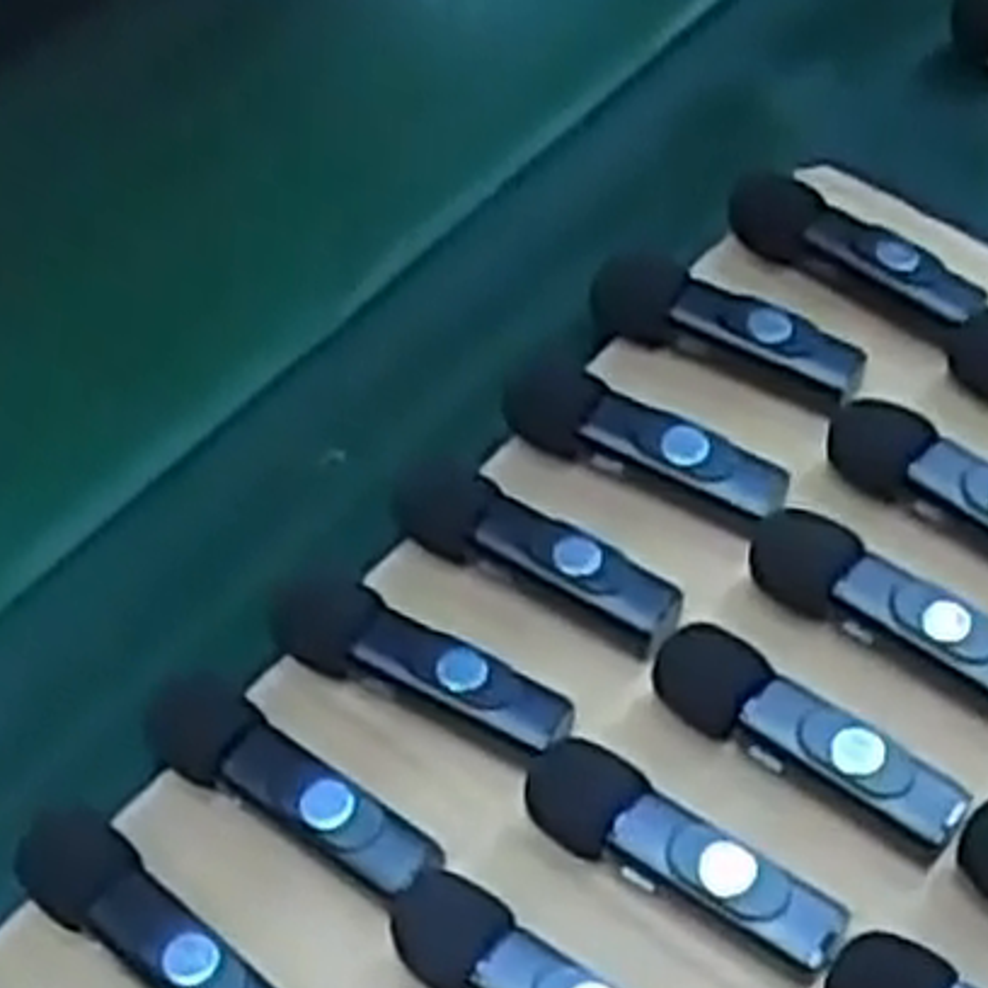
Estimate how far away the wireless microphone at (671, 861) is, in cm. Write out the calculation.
Edges: (533, 763), (828, 960)
Physical size across the line of sight ≈ 6.6 cm
Size in the image = √((828 - 533)² + (960 - 763)²) = 355 px
Focal length ≈ 1830 px
Distance = focal length × physical size / size in the image = 1830 × 6.6 / 355 = 34.0 cm
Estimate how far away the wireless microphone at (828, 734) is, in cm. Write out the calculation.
Edges: (658, 649), (958, 827)
Physical size across the line of sight ≈ 6.8 cm
Size in the image = √((958 - 658)² + (827 - 649)²) = 349 px
Distance = focal length × physical size / size in the image = 1830 × 6.8 / 349 = 35.7 cm
